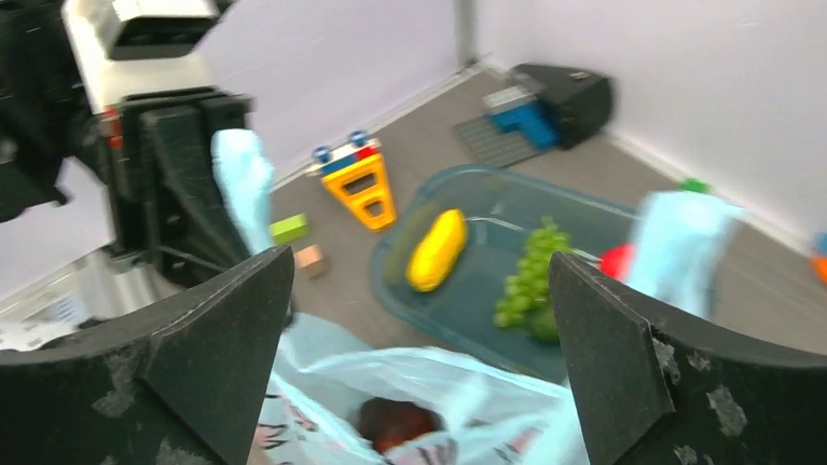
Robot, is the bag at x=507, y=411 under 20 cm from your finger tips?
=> yes
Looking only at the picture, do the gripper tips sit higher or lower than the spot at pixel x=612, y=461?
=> higher
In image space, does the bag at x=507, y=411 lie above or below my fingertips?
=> below
